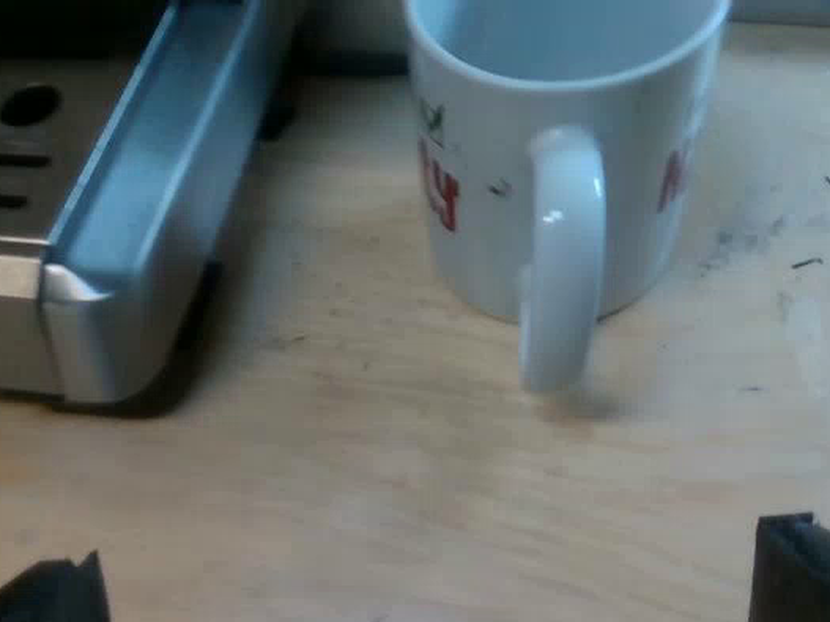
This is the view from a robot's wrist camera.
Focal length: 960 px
Along the camera's viewing axis, the handle is 0.225 m out.
Along the camera's viewing axis, the mug is 0.226 m out.
Taking its longest dimension, the handle measures about 0.066 m.
The breadth of the handle is about 0.016 m.
